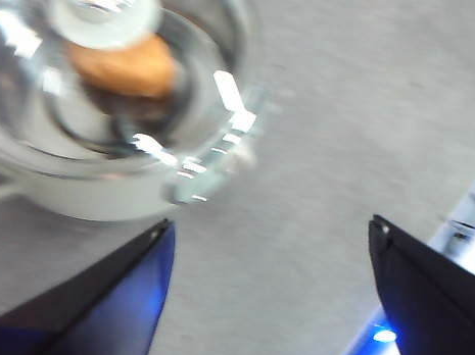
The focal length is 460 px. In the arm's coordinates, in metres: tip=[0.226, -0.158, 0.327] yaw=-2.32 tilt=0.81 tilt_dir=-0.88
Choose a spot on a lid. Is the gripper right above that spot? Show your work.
Lid: pixel (91, 47)
Going straight down, the gripper lands at: (222, 319)
Error right in the image: about -0.103 m
Error up in the image: about 0.161 m
Image right, in the arm's axes = (cos(yaw), sin(yaw)) = (cos(-2.32), sin(-2.32)) = (-0.681, -0.732)
Image up, in the arm's axes = (-sin(yaw), cos(yaw)) = (0.732, -0.681)
Move = error right * image right + error up * image up = -0.103 * (-0.681, -0.732) + 0.161 * (0.732, -0.681) = (0.188, -0.034) m
Goal = tip + move = (0.226, -0.158) + (0.188, -0.034) = (0.414, -0.192) m
Length of the move = sqrt(0.188^2 + (-0.034)^2) = 0.191 m
Lined up (within 0.02 m)? 0.191 >= 0.02, so no
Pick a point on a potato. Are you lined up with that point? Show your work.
Potato: pixel (126, 65)
Going straight down, the gripper lands at: (222, 319)
Error right in the image: about -0.092 m
Error up in the image: about 0.189 m
Image right, in the arm's axes = (cos(yaw), sin(yaw)) = (cos(-2.32), sin(-2.32)) = (-0.681, -0.732)
Image up, in the arm's axes = (-sin(yaw), cos(yaw)) = (0.732, -0.681)
Move = error right * image right + error up * image up = -0.092 * (-0.681, -0.732) + 0.189 * (0.732, -0.681) = (0.201, -0.061) m
Goal = tip + move = (0.226, -0.158) + (0.201, -0.061) = (0.427, -0.219) m
Length of the move = sqrt(0.201^2 + (-0.061)^2) = 0.210 m
Lined up (within 0.02 m)? 0.210 >= 0.02, so no
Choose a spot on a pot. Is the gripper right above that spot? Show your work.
Pot: pixel (132, 190)
Going straight down, the gripper lands at: (222, 319)
Error right in the image: about -0.075 m
Error up in the image: about 0.081 m
Image right, in the arm's axes = (cos(yaw), sin(yaw)) = (cos(-2.32), sin(-2.32)) = (-0.681, -0.732)
Image up, in the arm's axes = (-sin(yaw), cos(yaw)) = (0.732, -0.681)
Move = error right * image right + error up * image up = -0.075 * (-0.681, -0.732) + 0.081 * (0.732, -0.681) = (0.110, 0.000) m
Goal = tip + move = (0.226, -0.158) + (0.110, 0.000) = (0.336, -0.158) m
Length of the move = sqrt(0.110^2 + 0.000^2) = 0.110 m
Lined up (within 0.02 m)? 0.110 >= 0.02, so no
